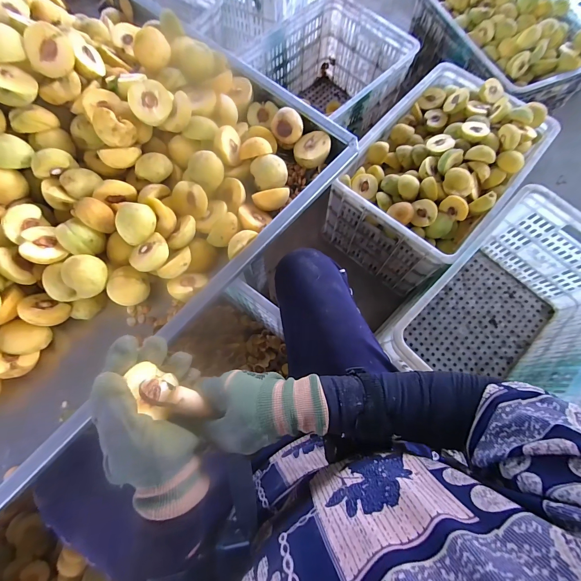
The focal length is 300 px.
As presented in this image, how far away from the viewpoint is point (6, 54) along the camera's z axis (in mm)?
419

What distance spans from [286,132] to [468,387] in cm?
47.5

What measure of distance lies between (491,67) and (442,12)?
0.813 ft

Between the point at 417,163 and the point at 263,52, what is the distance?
0.559m

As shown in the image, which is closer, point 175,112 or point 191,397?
point 191,397

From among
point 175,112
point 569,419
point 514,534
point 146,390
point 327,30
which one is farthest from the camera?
point 327,30

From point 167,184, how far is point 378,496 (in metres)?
0.521

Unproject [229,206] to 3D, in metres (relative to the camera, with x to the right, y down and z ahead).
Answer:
(-0.103, -0.144, 0.509)

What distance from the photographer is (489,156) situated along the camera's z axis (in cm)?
67.5

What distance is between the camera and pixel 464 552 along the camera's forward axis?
0.171m

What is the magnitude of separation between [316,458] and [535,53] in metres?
1.126

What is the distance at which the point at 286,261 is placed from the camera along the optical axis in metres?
0.509

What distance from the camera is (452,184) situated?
2.184 feet

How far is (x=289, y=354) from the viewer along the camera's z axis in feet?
1.615

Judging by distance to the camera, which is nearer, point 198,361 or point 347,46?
point 198,361

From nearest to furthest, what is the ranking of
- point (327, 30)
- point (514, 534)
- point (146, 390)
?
point (514, 534) → point (146, 390) → point (327, 30)

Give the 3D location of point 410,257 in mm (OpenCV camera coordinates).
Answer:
(291, -81, 727)

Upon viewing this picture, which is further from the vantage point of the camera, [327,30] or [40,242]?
[327,30]

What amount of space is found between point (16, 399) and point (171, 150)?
1.479 feet

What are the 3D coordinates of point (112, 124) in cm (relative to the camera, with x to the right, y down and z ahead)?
(-25.9, -24.2, 43.5)

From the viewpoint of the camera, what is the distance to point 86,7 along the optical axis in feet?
2.317

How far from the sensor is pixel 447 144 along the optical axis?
0.706 metres

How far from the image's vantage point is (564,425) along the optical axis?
8.37 inches
